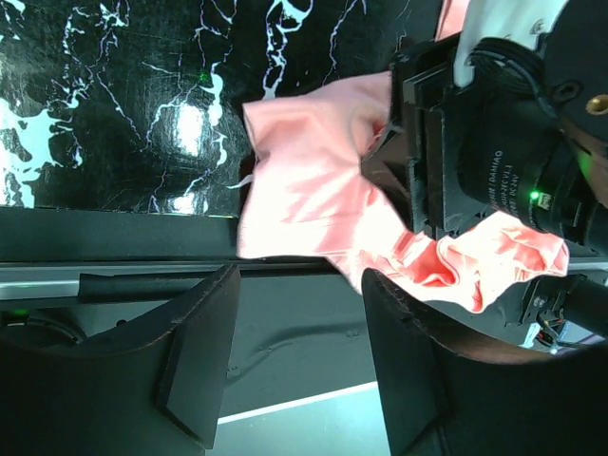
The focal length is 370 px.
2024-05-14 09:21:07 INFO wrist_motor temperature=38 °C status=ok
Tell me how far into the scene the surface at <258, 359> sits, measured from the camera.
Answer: Around 11.3 in.
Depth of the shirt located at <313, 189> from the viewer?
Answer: Around 10.1 in.
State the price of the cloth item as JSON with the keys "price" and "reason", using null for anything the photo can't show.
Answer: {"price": null, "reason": "The photo doesn't show what the cloth item cost."}
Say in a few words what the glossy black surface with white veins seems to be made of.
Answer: Marble or a marble-look material
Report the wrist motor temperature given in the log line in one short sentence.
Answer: The wrist motor temperature is 38 °C.
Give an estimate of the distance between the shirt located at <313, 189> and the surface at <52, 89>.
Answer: Around 6.1 in.
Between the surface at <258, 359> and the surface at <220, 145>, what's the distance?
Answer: Around 6.5 in.
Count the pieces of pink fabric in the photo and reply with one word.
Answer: One
